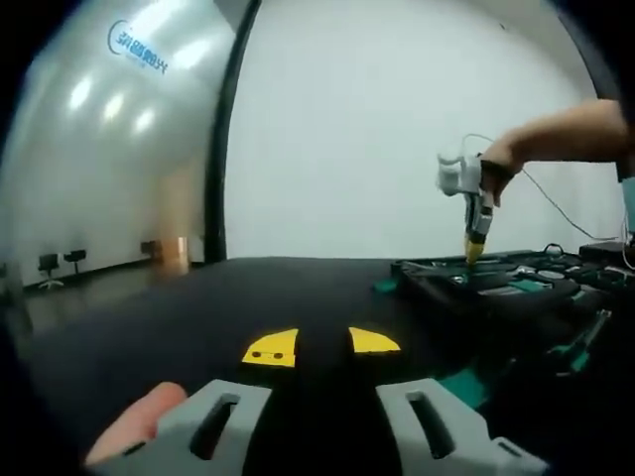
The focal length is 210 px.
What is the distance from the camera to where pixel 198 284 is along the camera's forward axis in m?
0.244

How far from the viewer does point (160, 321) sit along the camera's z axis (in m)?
0.123

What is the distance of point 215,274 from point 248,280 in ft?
0.280

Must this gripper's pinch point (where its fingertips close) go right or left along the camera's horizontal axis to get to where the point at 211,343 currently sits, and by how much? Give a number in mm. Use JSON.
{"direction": "left", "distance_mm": 70}

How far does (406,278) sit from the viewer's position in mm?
212

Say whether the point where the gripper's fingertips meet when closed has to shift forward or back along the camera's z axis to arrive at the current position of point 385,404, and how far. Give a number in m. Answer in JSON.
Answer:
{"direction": "back", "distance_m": 0.081}

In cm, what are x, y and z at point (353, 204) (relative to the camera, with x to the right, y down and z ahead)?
(9.4, -9.7, 61.5)

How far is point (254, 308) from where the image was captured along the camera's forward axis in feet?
0.574

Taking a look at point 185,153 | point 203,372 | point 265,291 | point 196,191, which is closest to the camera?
point 203,372

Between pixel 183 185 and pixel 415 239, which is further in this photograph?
pixel 415 239

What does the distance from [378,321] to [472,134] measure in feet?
2.558

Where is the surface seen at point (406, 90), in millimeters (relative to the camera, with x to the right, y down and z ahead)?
(297, -517, 562)

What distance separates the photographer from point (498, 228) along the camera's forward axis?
56.8cm

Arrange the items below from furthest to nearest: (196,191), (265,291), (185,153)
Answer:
1. (196,191)
2. (185,153)
3. (265,291)

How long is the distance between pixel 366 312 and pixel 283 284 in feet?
0.468

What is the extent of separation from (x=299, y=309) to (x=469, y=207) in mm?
317

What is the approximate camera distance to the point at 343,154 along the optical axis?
605mm

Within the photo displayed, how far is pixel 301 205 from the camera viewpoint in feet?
2.064

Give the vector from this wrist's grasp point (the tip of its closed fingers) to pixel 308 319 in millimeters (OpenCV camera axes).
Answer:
(-8, 15, 34)

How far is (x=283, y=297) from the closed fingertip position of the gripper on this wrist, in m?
0.096

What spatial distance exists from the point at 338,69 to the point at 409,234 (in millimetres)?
630

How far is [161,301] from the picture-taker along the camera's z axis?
0.163m

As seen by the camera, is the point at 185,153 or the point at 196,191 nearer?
the point at 185,153

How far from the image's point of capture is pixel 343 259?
606 millimetres

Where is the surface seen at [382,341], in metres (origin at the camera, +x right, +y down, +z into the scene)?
(0.027, 0.046, 0.082)

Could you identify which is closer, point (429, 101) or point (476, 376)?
point (476, 376)

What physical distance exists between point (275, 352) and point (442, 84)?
917mm
